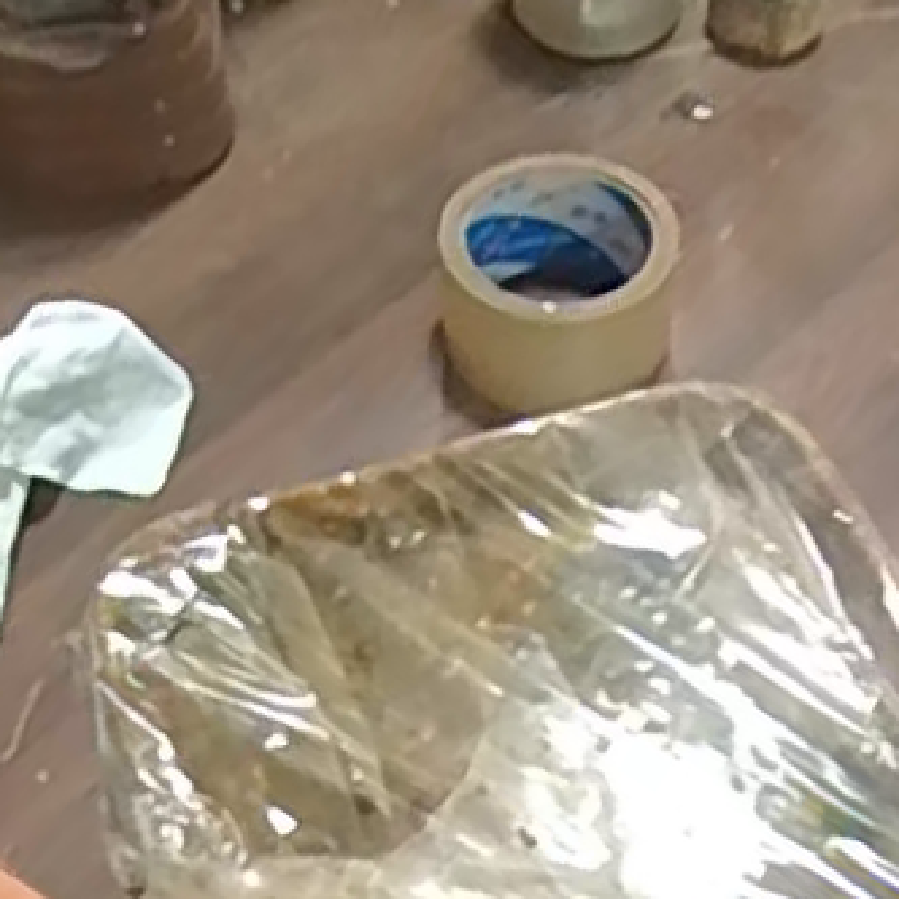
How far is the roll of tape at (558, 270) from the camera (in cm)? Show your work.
Edges: (558, 154), (558, 412)
Real size: about 10.6 cm
Apparent size = 412 - 154 = 258 px
Focal length: about 1700 px
Depth = focal length * real size / apparent size = 1700 * 10.6 / 258 = 69.8 cm
